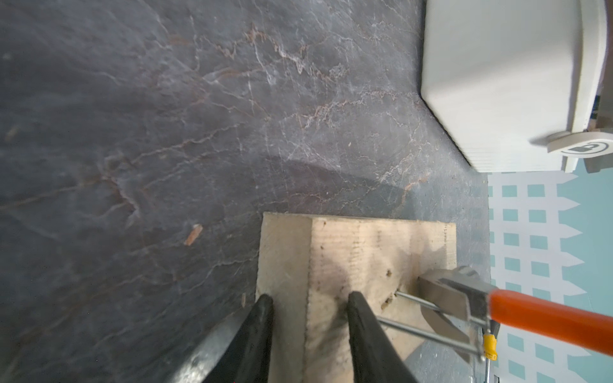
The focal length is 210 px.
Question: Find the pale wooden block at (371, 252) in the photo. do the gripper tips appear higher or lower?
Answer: Lower.

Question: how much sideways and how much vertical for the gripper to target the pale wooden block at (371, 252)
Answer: Right 3.2 cm / up 1.0 cm.

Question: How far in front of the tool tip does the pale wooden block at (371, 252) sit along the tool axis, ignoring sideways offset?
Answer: 2.1 cm.

